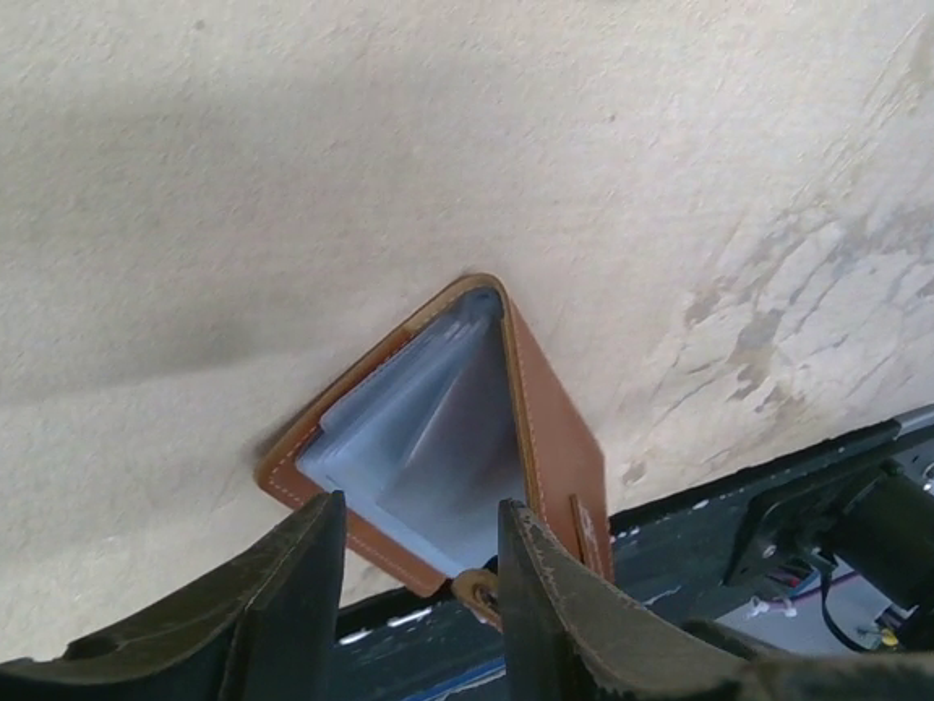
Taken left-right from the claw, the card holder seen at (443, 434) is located five millimetres right.
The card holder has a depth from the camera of one hundred eighty-seven millimetres.
